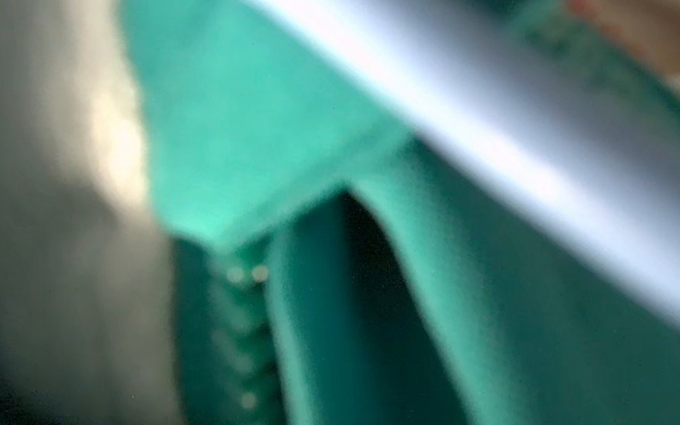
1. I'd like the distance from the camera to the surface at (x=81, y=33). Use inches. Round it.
2 inches
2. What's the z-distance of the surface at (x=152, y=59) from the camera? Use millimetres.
55 millimetres
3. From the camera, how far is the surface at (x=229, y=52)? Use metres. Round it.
0.05 metres
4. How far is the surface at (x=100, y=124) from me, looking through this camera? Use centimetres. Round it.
6 centimetres
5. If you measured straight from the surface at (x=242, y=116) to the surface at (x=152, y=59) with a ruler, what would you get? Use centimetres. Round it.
1 centimetre
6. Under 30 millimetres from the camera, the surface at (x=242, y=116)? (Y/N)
N
